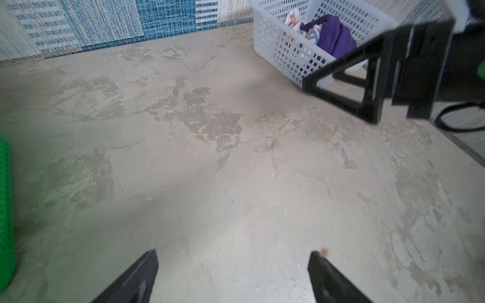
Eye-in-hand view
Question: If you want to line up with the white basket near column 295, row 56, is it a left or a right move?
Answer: Right

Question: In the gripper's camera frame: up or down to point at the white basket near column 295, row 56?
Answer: Up

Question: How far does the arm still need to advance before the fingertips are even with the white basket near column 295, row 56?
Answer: 32.9cm

